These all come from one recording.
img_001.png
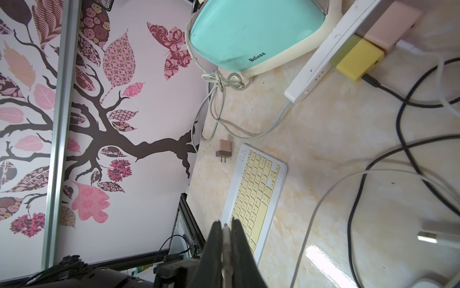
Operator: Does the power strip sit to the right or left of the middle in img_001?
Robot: right
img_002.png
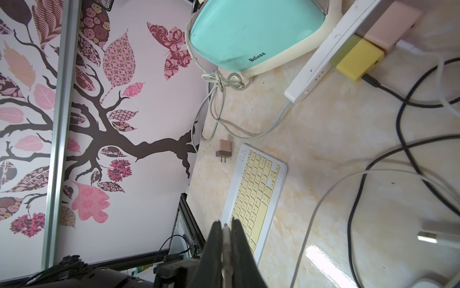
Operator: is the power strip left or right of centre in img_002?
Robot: right
